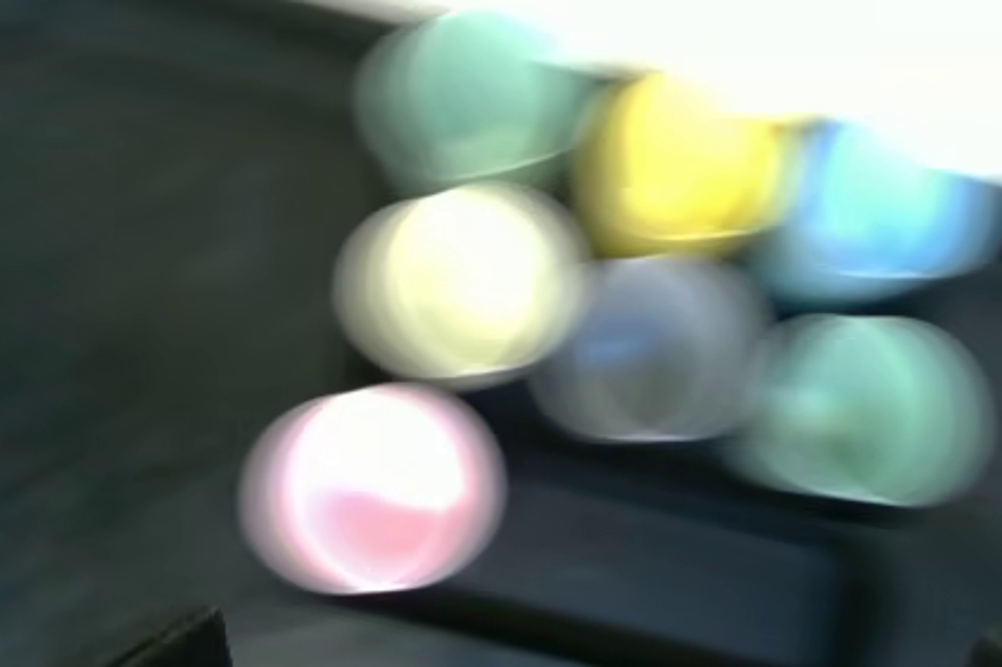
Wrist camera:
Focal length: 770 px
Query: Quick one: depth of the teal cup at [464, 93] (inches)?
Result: That's 12.0 in.
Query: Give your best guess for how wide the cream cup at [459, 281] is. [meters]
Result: My estimate is 0.075 m.
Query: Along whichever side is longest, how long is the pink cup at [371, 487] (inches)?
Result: 4.8 in, roughly.
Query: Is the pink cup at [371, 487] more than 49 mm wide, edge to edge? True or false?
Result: true
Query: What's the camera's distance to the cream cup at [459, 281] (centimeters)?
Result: It's roughly 29.6 cm from the lens.
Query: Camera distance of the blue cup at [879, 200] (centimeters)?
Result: Its depth is about 32.2 cm.
